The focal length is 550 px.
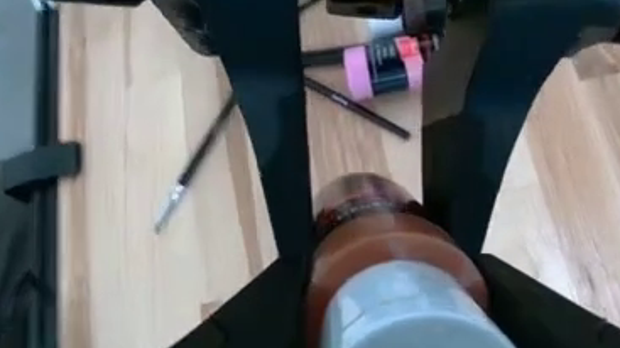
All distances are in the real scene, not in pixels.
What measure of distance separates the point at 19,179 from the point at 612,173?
393 millimetres

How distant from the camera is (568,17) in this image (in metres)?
0.109

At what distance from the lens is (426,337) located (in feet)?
0.208

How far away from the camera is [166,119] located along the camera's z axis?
0.396 metres

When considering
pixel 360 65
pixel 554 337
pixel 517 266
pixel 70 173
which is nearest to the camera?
pixel 554 337

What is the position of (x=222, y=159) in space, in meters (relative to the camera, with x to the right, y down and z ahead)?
(-0.059, -0.010, 0.376)

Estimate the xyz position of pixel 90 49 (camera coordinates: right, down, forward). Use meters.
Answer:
(-0.168, -0.095, 0.432)

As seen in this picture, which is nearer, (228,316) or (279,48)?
(228,316)

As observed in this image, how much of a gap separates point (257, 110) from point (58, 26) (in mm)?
393

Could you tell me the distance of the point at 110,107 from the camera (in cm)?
41.0

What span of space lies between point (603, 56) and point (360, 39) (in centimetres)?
15.9

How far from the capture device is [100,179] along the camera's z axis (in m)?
0.391

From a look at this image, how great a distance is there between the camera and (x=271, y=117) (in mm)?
117

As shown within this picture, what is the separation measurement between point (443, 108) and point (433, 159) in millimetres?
13

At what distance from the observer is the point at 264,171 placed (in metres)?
0.120

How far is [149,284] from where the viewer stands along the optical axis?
1.173 feet

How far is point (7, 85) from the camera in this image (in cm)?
149.7

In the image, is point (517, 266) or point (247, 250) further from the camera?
point (247, 250)

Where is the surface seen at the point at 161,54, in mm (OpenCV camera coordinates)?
(-110, -89, 416)

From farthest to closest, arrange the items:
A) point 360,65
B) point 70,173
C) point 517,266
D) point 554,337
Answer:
1. point 70,173
2. point 360,65
3. point 517,266
4. point 554,337

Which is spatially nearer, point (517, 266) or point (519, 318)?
point (519, 318)

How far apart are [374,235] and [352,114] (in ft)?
0.925

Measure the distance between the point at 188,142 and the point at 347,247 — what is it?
1.024ft
